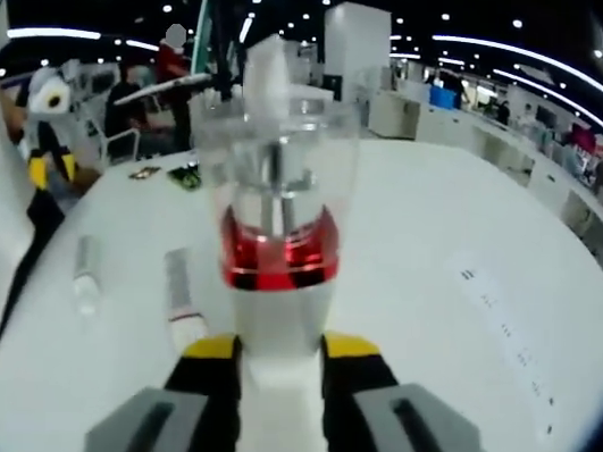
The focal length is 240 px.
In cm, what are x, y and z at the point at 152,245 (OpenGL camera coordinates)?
(-17.9, -2.4, -24.7)

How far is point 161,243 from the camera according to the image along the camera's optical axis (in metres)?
0.25

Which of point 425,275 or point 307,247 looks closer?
point 307,247

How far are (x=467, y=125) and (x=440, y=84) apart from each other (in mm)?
3084

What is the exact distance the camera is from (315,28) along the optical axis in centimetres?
375.1

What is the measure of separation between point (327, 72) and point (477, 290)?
476.6cm

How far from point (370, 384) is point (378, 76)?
13.203 feet

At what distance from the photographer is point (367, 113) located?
3581 mm

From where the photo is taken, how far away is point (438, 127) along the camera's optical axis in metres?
2.11

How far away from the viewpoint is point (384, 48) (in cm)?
323.2

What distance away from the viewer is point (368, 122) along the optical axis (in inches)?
138.21

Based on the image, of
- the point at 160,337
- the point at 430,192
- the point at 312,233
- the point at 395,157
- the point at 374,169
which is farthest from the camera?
the point at 395,157

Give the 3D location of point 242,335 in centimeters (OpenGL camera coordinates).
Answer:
(-2.4, -4.7, -9.1)

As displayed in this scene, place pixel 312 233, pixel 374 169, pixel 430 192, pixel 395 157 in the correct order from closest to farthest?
pixel 312 233 → pixel 430 192 → pixel 374 169 → pixel 395 157

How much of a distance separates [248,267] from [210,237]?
0.22 metres

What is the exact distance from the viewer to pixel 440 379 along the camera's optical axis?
0.445ft

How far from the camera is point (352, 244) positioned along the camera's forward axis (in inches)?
10.47

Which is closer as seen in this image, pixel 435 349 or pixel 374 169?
pixel 435 349

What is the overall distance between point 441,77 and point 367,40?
6.024 ft

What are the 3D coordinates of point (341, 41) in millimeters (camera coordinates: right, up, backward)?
(780, 3239, -3218)

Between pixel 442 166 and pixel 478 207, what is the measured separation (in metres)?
0.19

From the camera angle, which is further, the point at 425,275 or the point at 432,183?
the point at 432,183

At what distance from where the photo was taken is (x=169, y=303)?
15.8cm
